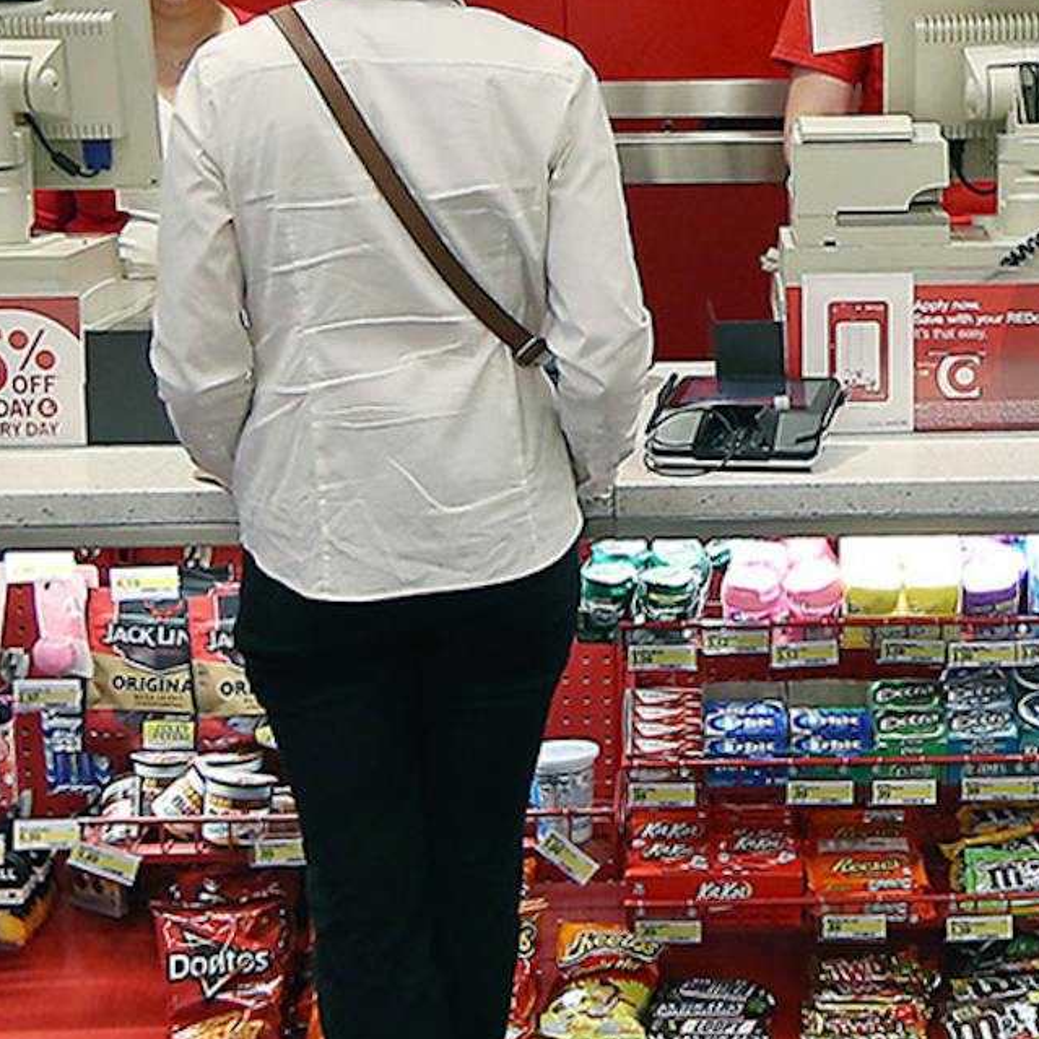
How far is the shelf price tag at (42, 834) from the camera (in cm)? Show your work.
Opposite edges: (11, 838), (81, 836)
True size ≈ 9.0 cm
Size in pixels = √((81 − 11)² + (838 − 836)²) = 70 px
Focal length ≈ 2290 px
Depth = focal length × true size ÷ size in pixels = 2290 × 9.0 ÷ 70 = 294.4 cm
